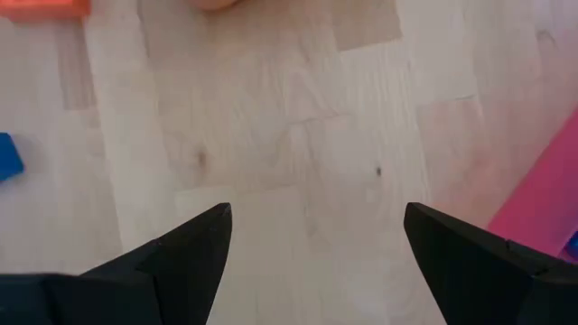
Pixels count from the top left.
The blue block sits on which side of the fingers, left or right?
left
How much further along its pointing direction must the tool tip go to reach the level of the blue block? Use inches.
approximately 4.2 inches
